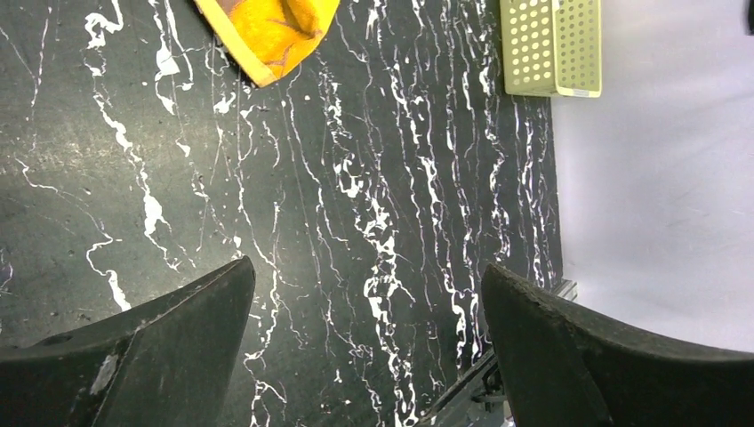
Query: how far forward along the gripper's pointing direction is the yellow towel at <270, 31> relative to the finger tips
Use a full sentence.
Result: In the gripper's forward direction, the gap from the tips to the yellow towel at <270, 31> measures 24.0 centimetres.
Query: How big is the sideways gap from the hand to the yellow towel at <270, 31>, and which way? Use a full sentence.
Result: To line the gripper up with the yellow towel at <270, 31>, it needs to move 8.2 centimetres left.
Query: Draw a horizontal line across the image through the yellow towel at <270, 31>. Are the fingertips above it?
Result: No.
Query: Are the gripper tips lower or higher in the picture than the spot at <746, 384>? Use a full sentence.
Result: The gripper tips are higher in the picture.
